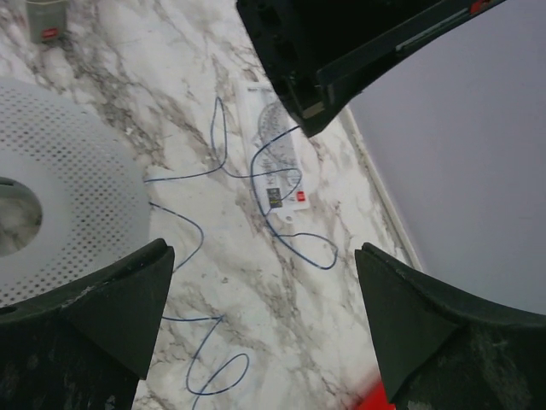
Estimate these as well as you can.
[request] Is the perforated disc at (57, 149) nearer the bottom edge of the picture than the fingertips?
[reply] No.
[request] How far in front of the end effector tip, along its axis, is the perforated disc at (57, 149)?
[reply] I'd say 10.9cm.
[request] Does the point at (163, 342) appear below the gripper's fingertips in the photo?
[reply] Yes.
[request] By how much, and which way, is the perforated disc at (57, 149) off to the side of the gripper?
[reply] Maybe 15.4cm left.
